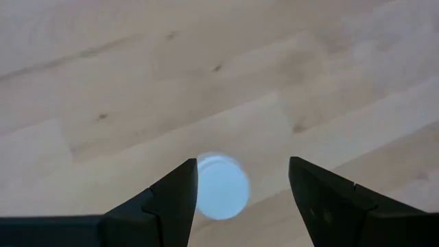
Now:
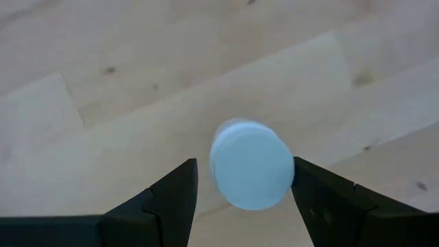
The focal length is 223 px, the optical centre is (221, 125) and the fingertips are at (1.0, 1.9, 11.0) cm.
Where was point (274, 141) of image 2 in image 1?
[239, 170]
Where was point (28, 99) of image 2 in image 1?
[26, 138]
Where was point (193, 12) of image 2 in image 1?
[173, 75]
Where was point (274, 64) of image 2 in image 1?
[235, 115]
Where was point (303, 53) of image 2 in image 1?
[256, 107]
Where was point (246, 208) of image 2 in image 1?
[218, 218]
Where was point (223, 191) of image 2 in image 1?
[201, 208]
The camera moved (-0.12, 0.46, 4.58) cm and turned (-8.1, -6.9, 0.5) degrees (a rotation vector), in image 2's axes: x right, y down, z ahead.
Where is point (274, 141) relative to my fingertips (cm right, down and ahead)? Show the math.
Same point in image 1: (239, 170)
Lens distortion: small
Corrected for the turn = (239, 170) rotated by (8.1, 6.9, -0.5) degrees = (266, 138)
Disparity in x = 266 − 274 = -8 px, too small to triangulate
Depth by eye ≈ 9.6 cm
Right of the camera = (x − centre x) × depth / focal length = (274 − 221) × 9.6 / 223 = 2.3 cm
Down from the camera = (y − centre y) × depth / focal length = (141 − 125) × 9.6 / 223 = 0.7 cm
From the fingertips = (right, down, depth) − fingertips = (2.3, 0.7, 9.6) − (1.0, 1.9, 11.0) = (1.3, -1.2, -1.4) cm
Between the fingers? maybe
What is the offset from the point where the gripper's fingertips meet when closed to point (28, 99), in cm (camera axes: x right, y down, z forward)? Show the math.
Same point in image 1: (26, 138)
Lens distortion: small
Corrected for the turn = (26, 138) rotated by (8.1, 6.9, -0.5) degrees = (69, 108)
Disparity in x = 69 − 28 = 41 px
Pixels from centre = 69 − 221 = -152 px
Depth = (focal length × move right − pixels from centre × move ahead) / disparity = (223 × (-0.12) − (-152) × 4.58) / 41 = (-26.76 − (-696.16)) / 41 = 669.4 / 41 = 16.3 cm
Right of the camera ≈ -14.3 cm
Down from the camera ≈ -2.0 cm
From the fingertips = (right, down, depth) − fingertips = (-14.3, -2.0, 16.3) − (1.0, 1.9, 11.0) = (-15.3, -3.9, 5.3) cm
Between the fingers? no
